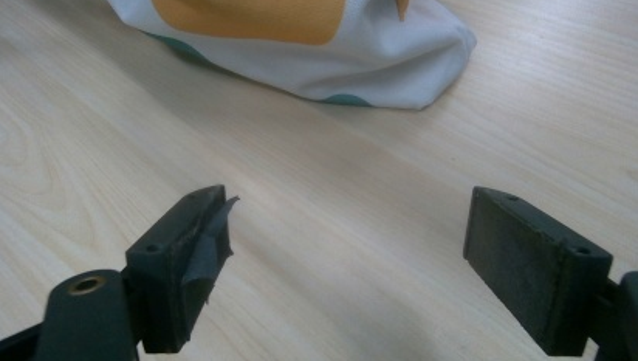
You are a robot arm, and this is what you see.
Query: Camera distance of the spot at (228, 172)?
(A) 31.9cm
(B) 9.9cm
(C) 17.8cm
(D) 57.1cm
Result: C
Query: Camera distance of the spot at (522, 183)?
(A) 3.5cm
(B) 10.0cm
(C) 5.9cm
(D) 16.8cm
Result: D
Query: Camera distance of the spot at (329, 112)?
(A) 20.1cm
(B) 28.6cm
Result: A
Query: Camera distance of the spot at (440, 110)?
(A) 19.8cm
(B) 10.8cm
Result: A
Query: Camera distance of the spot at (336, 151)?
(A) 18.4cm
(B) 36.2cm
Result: A
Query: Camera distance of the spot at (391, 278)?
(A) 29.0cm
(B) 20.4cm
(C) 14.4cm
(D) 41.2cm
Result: C
